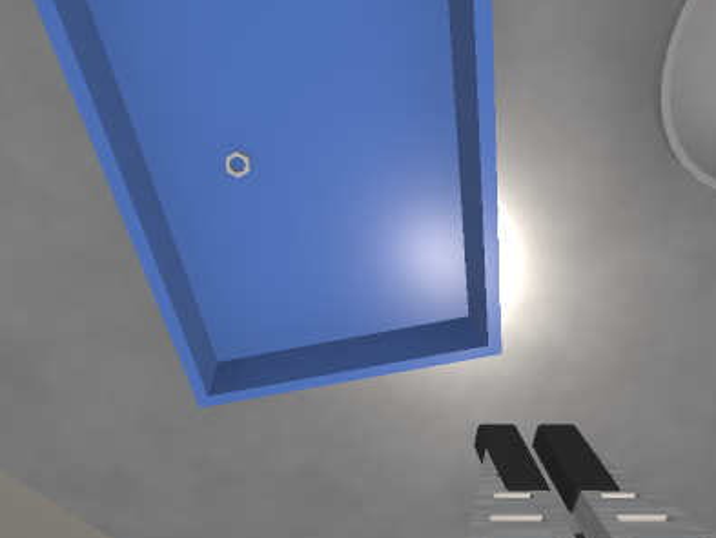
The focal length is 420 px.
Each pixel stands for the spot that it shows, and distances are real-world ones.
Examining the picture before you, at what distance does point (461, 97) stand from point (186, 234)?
134 millimetres

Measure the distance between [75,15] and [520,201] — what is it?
197mm

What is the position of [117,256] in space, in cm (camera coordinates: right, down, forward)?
(-11.7, -0.6, 19.5)

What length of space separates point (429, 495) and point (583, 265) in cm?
17.7

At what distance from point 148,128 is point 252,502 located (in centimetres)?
23.8

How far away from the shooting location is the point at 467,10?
0.150m

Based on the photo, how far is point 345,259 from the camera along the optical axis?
207mm

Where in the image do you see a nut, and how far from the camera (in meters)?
(237, 172), 0.179 meters

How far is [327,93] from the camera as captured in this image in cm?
17.4

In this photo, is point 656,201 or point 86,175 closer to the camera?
point 86,175

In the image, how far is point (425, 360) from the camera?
0.673ft

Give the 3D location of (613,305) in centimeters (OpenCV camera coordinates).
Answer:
(13.4, 1.9, 24.0)

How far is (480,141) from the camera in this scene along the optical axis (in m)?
0.164

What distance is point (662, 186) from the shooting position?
214mm

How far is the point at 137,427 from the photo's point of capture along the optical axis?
0.790ft

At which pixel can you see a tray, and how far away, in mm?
(319, 119), 178 mm

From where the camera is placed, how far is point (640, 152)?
0.673ft

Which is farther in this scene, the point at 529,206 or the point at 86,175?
the point at 529,206
